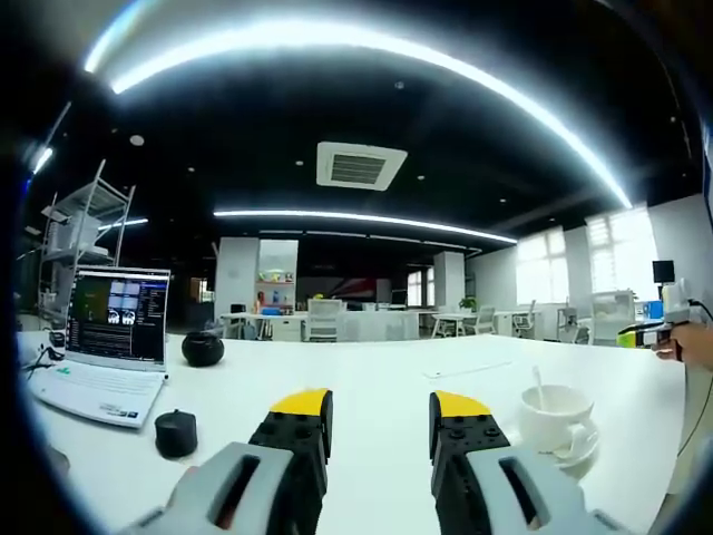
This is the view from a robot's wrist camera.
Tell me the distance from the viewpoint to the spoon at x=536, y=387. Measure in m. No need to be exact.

0.23 metres

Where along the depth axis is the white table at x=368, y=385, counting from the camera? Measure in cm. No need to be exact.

51 centimetres

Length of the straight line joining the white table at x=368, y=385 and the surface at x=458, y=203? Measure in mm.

3605 millimetres

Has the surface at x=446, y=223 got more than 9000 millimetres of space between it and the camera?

No

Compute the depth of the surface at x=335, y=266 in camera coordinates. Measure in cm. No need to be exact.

526 centimetres

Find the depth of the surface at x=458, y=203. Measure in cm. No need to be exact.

347 centimetres

